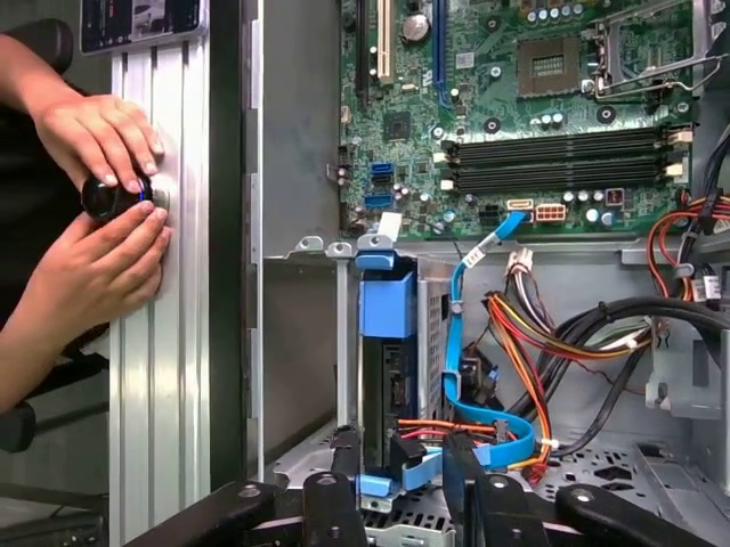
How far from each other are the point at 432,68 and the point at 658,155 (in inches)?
6.64

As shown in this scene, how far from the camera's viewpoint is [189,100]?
17.41 inches

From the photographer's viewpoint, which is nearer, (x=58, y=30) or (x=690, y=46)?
(x=690, y=46)

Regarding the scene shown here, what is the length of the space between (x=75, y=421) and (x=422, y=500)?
163.4 centimetres

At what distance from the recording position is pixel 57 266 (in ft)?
1.38

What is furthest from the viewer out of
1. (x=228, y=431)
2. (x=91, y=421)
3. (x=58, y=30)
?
(x=91, y=421)

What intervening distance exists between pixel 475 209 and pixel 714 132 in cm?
15.8

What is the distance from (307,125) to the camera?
32.4 centimetres

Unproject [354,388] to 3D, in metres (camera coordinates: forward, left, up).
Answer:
(0.225, 0.005, -0.054)

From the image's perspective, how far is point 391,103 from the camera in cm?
35.5

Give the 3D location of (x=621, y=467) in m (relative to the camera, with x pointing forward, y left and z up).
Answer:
(0.284, -0.163, -0.120)

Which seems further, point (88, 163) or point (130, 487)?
point (130, 487)

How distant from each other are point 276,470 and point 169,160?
344 millimetres

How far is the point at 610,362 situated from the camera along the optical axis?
31.4 cm

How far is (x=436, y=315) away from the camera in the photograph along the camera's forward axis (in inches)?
9.48

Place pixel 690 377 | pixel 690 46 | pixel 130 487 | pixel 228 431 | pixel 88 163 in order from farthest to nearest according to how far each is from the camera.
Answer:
pixel 130 487 > pixel 88 163 > pixel 690 46 > pixel 690 377 > pixel 228 431

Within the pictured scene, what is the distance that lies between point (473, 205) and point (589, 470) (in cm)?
19.2

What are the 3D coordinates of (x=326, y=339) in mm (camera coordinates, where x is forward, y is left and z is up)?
(355, 30, -47)

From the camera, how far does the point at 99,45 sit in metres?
0.47

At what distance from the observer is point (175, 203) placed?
45.0cm

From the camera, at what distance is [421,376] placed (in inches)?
8.48

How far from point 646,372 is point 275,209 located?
0.27 metres

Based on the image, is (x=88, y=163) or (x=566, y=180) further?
(x=88, y=163)
